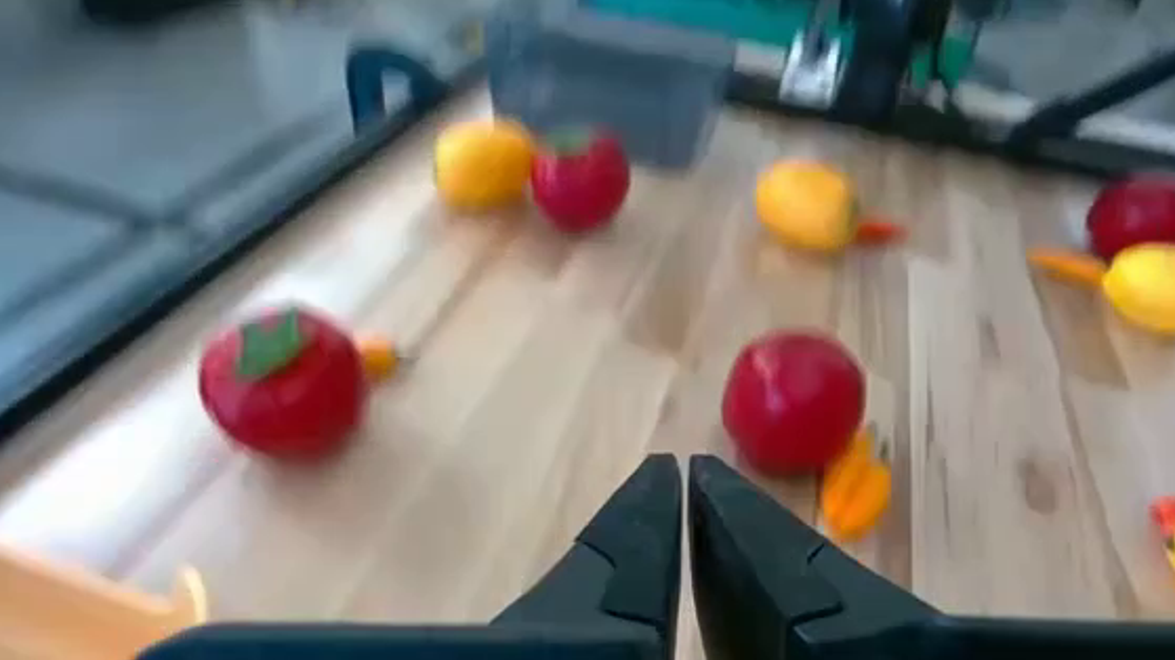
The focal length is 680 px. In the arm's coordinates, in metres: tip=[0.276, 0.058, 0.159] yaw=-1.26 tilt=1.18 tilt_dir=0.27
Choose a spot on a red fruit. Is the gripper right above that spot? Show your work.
Red fruit: pixel (793, 408)
Where the gripper would land: below the picture
Gap right in the picture ≈ 0.073 m
Gap up in the picture ≈ 0.147 m
Picture right, in the arm's axes = (cos(yaw), sin(yaw)) = (cos(-1.26), sin(-1.26)) = (0.306, -0.952)
Picture up, in the arm's axes = (-sin(yaw), cos(yaw)) = (0.952, 0.306)
Move = gap right * picture right + gap up * picture up = 0.073 * (0.306, -0.952) + 0.147 * (0.952, 0.306) = (0.162, -0.025) m
New position = tip + move = (0.276, 0.058) + (0.162, -0.025) = (0.438, 0.033) m
Distance to move = sqrt(0.162^2 + (-0.025)^2) = 0.164 m
Lined up (within 0.02 m)? 0.164 >= 0.02, so no
